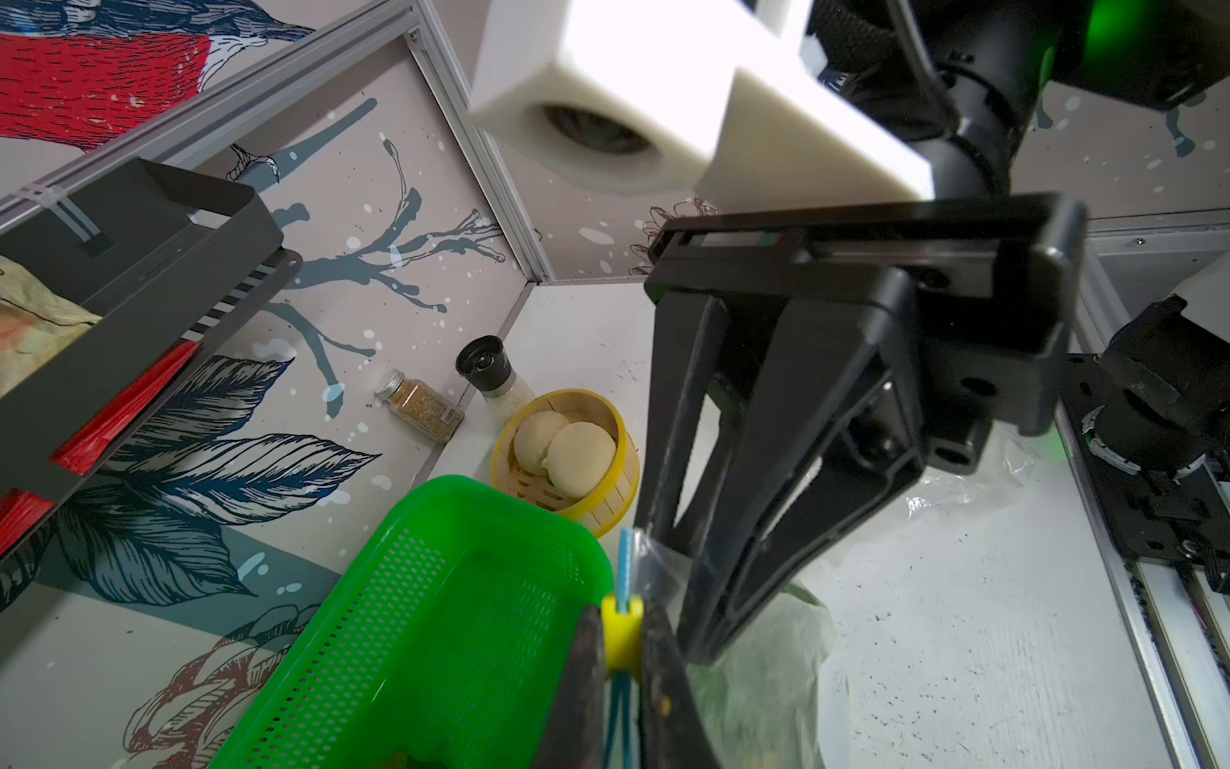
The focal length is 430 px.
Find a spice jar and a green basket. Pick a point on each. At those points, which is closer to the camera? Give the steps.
Spice jar: at (412, 398), depth ≈ 59.8 cm
Green basket: at (420, 668), depth ≈ 44.1 cm
Compare the depths: 44.1 < 59.8
Closer to the camera: green basket
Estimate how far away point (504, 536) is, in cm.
46.4
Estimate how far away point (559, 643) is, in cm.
42.2
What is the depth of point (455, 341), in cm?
73.0
